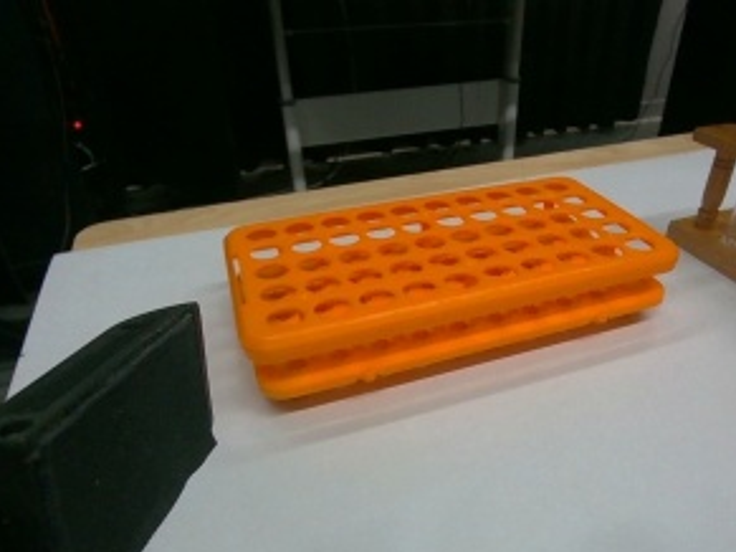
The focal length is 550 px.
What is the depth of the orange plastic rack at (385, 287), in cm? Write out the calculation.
True span ≈ 24.3 cm
Edge pixels: (235, 318), (659, 233)
Apparent span = √((659 - 235)² + (318 - 233)²) = 432 px
Depth = focal length · true span / apparent span = 550 · 24.3 / 432 = 30.9 cm
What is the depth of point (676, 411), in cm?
27.3
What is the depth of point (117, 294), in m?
0.362
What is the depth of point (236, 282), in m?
0.286
